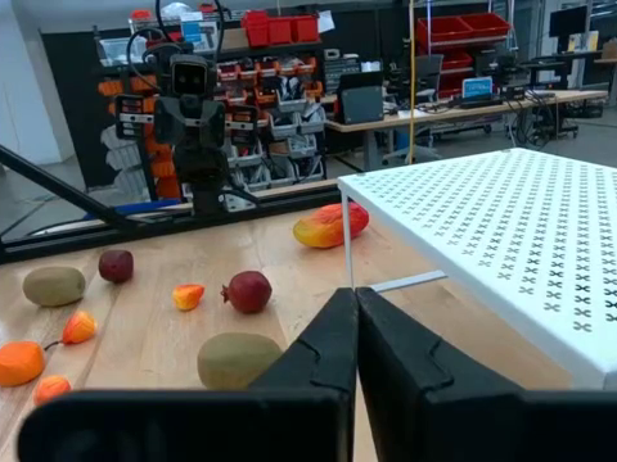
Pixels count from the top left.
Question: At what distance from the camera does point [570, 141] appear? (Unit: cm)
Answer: 401 centimetres.

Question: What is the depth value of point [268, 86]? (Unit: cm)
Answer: 227 centimetres.

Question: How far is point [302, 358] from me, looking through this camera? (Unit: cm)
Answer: 7 centimetres.

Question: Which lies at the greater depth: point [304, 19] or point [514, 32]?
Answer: Point [514, 32].

